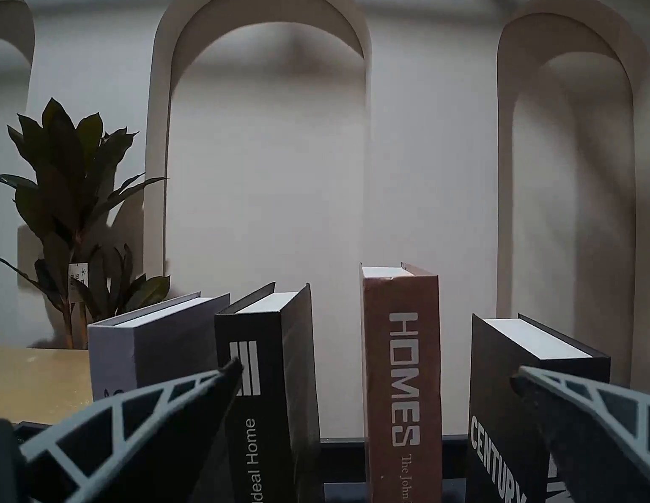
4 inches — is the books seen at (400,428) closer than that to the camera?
no
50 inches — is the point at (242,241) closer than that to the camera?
no
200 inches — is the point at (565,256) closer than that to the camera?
yes
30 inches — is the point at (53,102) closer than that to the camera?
no
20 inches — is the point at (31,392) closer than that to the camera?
no
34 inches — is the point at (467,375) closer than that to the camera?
no
